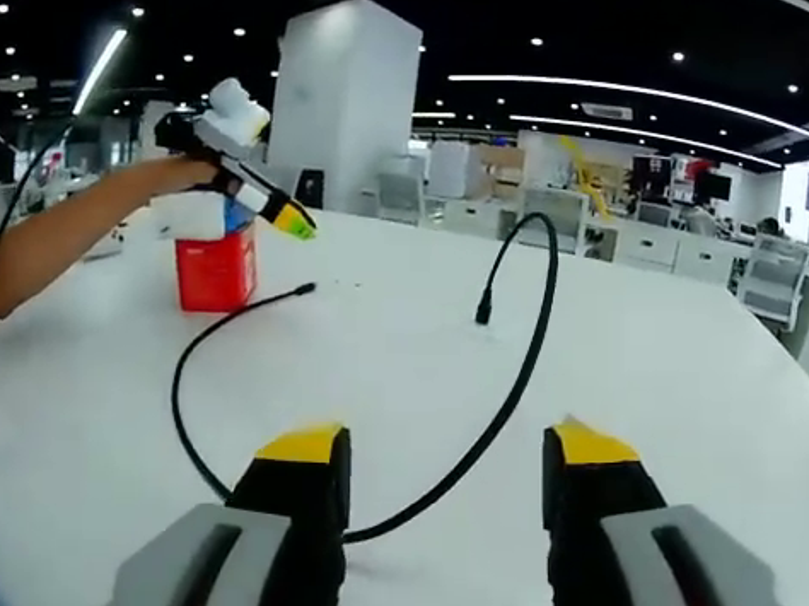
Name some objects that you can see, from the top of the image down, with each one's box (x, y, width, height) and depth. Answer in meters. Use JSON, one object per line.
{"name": "computer monitor", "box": [631, 155, 41, 43], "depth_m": 4.048}
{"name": "computer monitor", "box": [695, 171, 37, 34], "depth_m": 4.099}
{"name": "white office chair", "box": [377, 171, 48, 54], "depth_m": 2.610}
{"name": "white office chair", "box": [519, 188, 70, 66], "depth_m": 2.093}
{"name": "white office chair", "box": [635, 200, 37, 27], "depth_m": 3.486}
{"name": "red box", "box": [174, 225, 82, 87], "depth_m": 0.352}

